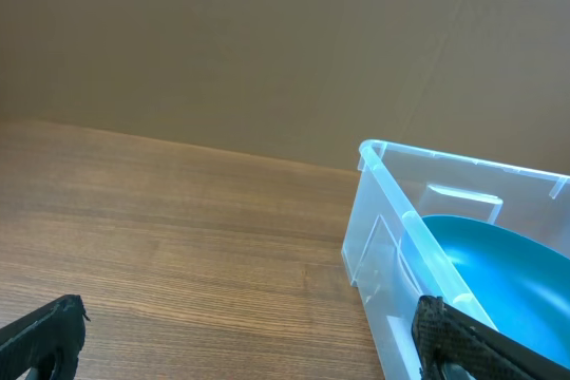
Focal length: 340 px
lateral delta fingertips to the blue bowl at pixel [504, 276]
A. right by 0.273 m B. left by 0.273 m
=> A
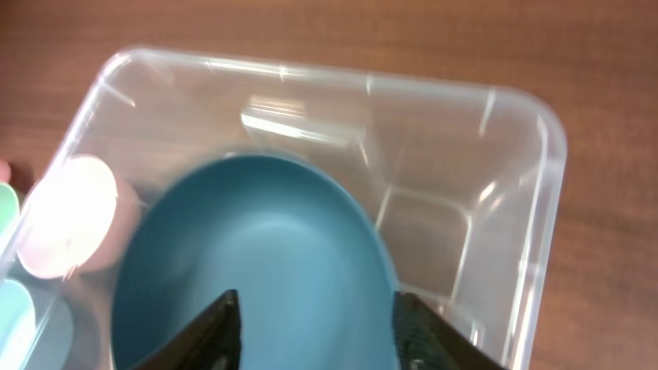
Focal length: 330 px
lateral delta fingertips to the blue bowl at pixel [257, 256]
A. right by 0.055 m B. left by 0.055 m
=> B
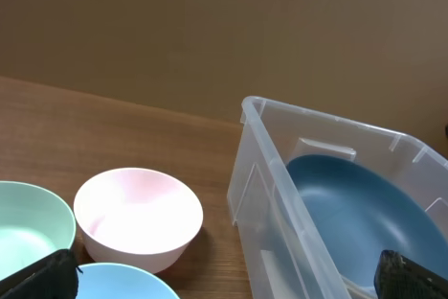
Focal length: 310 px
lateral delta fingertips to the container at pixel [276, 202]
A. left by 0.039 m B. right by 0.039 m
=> B
